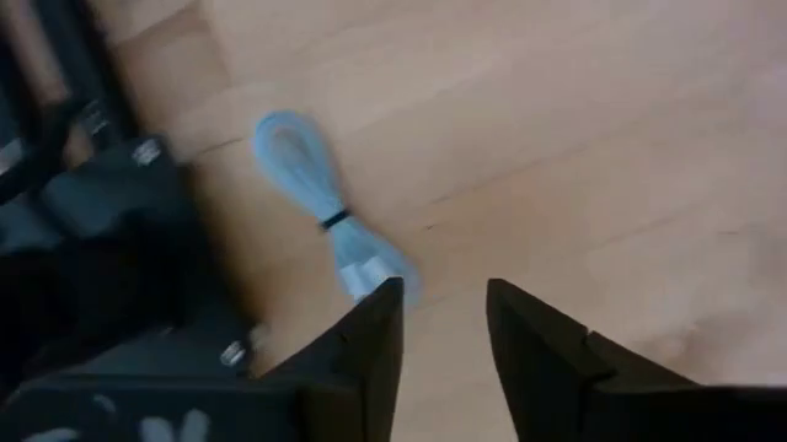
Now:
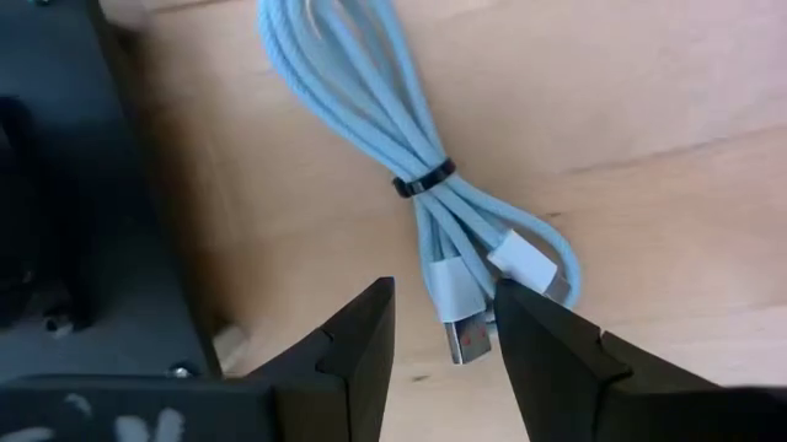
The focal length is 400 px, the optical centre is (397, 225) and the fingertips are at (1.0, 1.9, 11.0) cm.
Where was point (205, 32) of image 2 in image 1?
[225, 159]
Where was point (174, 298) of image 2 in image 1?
[226, 307]
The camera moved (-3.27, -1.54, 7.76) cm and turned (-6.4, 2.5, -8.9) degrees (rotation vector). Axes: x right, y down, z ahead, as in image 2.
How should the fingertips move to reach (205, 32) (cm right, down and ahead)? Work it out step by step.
Same point in image 1: (225, 159)
Lens distortion: small
With the camera's turn undone = (225, 159) rotated by (6.4, -2.5, 8.9) degrees = (215, 82)
Parallax in y = 82 - 32 = 50 px
Pixels from centre = 82 - 225 = -143 px
Depth = (focal length × move down - pixels from centre × move ahead) / parallax = (400 × (-1.54) - (-143) × 7.76) / 50 = (-616 - (-1109.68)) / 50 = 493.68 / 50 = 9.9 cm
Right of the camera = (x - centre x) × depth / focal length = (205 - 397) × 9.9 / 400 = -4.8 cm
Down from the camera = (y - centre y) × depth / focal length = (32 - 225) × 9.9 / 400 = -4.8 cm
Offset = (right, down, depth) - fingertips = (-4.8, -4.8, 9.9) - (1.0, 1.9, 11.0) = (-5.8, -6.7, -1.1) cm
Between the fingers? no
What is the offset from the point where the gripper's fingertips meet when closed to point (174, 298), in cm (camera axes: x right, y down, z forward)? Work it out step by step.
Same point in image 1: (226, 307)
Lens distortion: small
With the camera's turn undone = (226, 307) rotated by (6.4, -2.5, 8.9) degrees = (200, 234)
Parallax in y = 234 - 298 = -64 px
Pixels from centre = 234 - 225 = 9 px
Depth = (focal length × move down - pixels from centre × move ahead) / parallax = (400 × (-1.54) - 9 × 7.76) / (-64) = (-616 - 69.84) / (-64) = -685.84 / (-64) = 10.7 cm
Right of the camera = (x - centre x) × depth / focal length = (174 - 397) × 10.7 / 400 = -6.0 cm
Down from the camera = (y - centre y) × depth / focal length = (298 - 225) × 10.7 / 400 = 2.0 cm
Offset = (right, down, depth) - fingertips = (-6.0, 2.0, 10.7) - (1.0, 1.9, 11.0) = (-7.0, 0.1, -0.3) cm
Between the fingers? no
